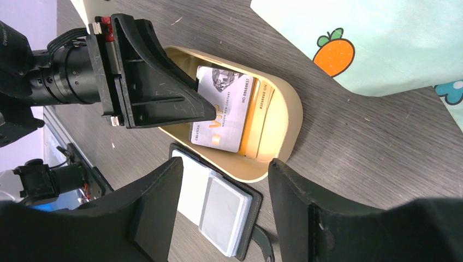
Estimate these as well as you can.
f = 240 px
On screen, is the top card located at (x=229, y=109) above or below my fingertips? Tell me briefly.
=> In the picture, the top card located at (x=229, y=109) is above the fingertips.
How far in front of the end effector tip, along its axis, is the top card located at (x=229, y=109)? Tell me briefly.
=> 4 inches or so.
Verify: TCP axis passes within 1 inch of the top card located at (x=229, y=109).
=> no
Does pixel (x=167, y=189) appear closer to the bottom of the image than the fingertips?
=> Yes.
